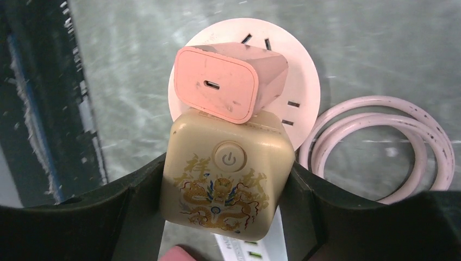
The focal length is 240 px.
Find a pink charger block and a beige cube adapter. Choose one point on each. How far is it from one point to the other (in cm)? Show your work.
Pink charger block: pixel (231, 74), depth ≈ 9.5 cm
Beige cube adapter: pixel (229, 160), depth ≈ 10.3 cm
Difference across the image ≈ 3.6 cm
Depth difference = 10.3 − 9.5 = 0.8 cm
Distance = √(difference across the image² + depth difference²) = √(3.6² + 0.8²) = 3.7 cm
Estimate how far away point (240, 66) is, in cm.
9.3
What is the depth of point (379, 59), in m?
0.16
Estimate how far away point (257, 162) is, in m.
0.10
